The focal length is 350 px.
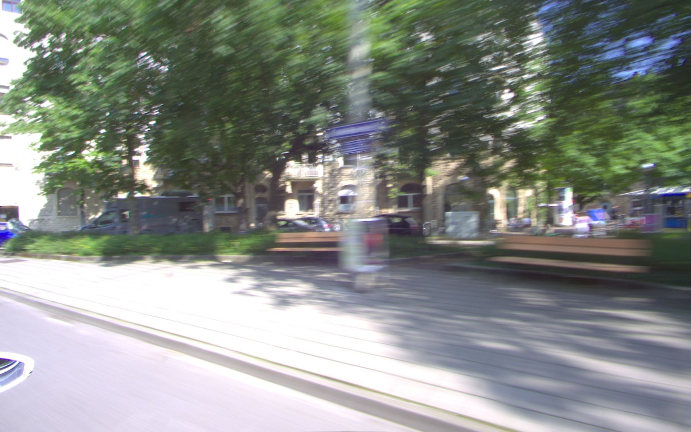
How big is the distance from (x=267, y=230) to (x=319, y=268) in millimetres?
4478

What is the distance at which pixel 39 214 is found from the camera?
25.9 m

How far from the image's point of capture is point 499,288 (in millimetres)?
6227

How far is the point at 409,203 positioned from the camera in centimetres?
3235

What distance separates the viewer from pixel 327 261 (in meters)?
9.46

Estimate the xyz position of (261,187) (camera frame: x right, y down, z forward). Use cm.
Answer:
(-709, -280, 2953)

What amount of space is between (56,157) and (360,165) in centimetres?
2521

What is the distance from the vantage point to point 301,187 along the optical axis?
29.2 m

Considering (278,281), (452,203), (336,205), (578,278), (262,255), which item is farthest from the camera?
(452,203)

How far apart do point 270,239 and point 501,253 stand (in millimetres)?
6387

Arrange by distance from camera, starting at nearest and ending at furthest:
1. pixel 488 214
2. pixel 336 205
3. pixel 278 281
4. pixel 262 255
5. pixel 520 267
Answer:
pixel 520 267 < pixel 278 281 < pixel 262 255 < pixel 488 214 < pixel 336 205

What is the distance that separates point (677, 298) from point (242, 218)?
24.2m

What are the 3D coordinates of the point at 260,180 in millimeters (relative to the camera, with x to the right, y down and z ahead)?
(-7045, -3347, 29262)

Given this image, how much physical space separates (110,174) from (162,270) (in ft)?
24.3

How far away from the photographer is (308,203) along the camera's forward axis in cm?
3001

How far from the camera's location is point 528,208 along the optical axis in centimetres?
2809

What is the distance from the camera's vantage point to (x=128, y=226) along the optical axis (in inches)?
709

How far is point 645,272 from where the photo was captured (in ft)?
19.0

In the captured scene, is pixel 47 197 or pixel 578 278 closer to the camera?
pixel 578 278

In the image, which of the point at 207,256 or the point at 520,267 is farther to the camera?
the point at 207,256

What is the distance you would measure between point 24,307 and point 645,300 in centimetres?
1035

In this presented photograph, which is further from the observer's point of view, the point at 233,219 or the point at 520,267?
the point at 233,219

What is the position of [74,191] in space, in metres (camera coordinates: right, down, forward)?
(-20.68, -2.29, 26.94)
